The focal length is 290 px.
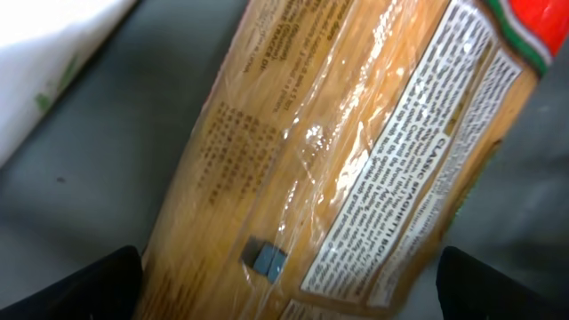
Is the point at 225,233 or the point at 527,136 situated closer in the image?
the point at 225,233

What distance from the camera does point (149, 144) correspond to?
0.347 feet

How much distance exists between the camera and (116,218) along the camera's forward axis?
0.359ft

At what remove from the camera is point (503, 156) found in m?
0.097

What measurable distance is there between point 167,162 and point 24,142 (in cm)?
5.5

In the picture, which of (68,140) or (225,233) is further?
(68,140)

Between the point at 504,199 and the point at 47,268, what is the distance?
172 mm

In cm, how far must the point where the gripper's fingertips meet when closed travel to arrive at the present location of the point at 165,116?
6.6

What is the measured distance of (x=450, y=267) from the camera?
79 millimetres

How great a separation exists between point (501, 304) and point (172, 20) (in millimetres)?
126

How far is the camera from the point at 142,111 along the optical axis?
10.5 cm

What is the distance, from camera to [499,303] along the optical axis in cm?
6.2

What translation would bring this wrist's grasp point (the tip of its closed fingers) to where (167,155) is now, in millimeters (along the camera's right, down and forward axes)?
(-43, -36, 11)

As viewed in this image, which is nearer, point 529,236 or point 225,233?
point 225,233

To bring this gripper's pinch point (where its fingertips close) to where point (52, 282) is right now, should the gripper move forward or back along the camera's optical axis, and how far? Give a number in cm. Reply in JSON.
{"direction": "forward", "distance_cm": 1.8}

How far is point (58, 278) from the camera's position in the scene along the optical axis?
0.371 feet

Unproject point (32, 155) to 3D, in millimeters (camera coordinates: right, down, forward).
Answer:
(-95, -2, 107)

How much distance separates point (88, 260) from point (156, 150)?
0.052 m

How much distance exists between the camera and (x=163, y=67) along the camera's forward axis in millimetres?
103

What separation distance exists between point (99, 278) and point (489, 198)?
12.2 cm

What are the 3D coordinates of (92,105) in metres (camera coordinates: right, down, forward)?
(-0.071, -0.020, 0.105)

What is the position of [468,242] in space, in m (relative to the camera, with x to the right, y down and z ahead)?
(0.064, 0.028, 0.100)

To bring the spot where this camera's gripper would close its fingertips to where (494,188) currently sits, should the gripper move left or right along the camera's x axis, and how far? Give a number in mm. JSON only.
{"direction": "right", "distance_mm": 73}

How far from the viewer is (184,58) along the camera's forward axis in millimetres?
103
